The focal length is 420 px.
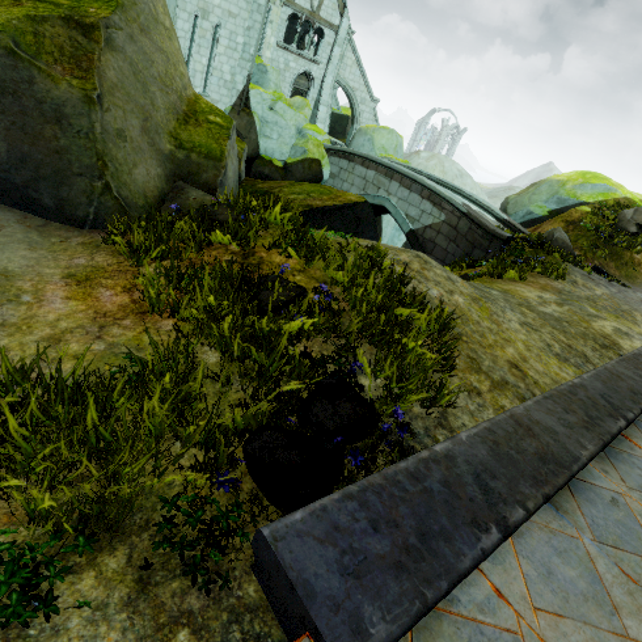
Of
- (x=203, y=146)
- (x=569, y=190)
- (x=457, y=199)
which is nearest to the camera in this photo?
(x=203, y=146)

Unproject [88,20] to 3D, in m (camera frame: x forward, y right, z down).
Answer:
(5.80, -3.32, -4.30)

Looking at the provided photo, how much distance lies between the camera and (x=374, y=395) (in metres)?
3.89

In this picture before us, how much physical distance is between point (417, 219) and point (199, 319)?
15799 mm

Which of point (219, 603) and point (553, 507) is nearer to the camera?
point (219, 603)

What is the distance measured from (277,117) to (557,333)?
18.6m

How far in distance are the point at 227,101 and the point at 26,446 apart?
2125 centimetres

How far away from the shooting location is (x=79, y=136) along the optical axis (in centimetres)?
536

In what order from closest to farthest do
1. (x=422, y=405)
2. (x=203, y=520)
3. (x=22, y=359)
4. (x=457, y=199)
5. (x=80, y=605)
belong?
(x=80, y=605) → (x=203, y=520) → (x=22, y=359) → (x=422, y=405) → (x=457, y=199)

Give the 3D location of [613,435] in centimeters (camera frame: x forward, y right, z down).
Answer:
(431, 298, 115)

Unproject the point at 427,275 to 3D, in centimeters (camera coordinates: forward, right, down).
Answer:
(644, 165, -72)

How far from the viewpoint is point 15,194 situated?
5.20 metres

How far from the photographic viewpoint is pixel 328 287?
16.8 feet

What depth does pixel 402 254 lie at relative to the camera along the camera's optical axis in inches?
261

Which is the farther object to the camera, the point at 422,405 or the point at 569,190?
the point at 569,190

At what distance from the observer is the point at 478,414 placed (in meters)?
4.27

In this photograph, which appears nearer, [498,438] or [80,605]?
[80,605]

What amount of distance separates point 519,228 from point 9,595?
19384mm

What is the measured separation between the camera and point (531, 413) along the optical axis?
4.10m

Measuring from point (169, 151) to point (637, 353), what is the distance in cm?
862

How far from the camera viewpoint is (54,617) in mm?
1747

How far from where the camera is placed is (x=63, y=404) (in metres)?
2.56

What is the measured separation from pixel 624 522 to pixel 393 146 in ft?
83.2
